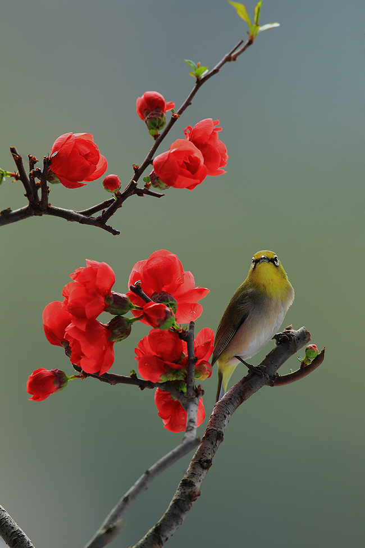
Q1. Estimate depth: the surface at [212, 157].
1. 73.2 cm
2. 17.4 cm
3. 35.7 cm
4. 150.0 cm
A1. 3

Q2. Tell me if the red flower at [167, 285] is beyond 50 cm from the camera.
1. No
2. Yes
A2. 1

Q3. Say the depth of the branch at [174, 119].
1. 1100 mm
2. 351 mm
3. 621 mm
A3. 2

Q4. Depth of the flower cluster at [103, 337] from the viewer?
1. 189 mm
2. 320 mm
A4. 2

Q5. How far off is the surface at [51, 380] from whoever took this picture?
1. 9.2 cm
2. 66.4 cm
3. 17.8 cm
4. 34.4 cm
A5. 4

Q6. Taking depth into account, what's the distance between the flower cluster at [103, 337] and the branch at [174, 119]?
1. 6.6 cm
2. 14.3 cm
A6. 2

